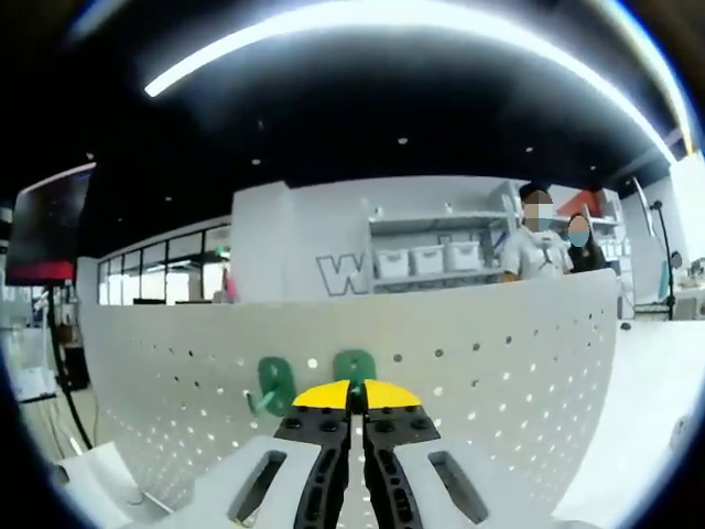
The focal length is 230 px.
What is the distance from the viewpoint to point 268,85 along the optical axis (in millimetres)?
1347

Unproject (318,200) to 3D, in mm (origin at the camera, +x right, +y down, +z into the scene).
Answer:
(-479, -915, 2822)

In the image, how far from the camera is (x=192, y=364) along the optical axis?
13.8 cm

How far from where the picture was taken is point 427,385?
0.129 m

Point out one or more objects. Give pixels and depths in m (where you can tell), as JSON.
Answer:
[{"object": "plate", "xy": [496, 364], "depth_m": 0.127}, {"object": "dark monitor", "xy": [51, 226]}, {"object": "green hook", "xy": [355, 367], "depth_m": 0.129}]

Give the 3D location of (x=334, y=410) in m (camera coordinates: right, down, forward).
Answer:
(-0.008, 0.051, 0.076)

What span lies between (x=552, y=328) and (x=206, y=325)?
0.257 m

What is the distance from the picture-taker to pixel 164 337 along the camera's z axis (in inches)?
5.58

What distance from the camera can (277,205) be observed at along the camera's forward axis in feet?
8.760

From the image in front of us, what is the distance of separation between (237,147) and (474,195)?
2.870m

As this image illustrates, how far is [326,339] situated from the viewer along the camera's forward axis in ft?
0.443

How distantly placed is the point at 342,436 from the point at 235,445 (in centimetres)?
14.5

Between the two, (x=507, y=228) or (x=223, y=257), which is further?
(x=223, y=257)

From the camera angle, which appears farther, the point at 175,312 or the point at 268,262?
the point at 268,262

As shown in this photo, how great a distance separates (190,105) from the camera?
49.15 inches

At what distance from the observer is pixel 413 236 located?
2590 mm

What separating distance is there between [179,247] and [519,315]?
4.826 m

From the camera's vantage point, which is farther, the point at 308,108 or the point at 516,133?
the point at 516,133
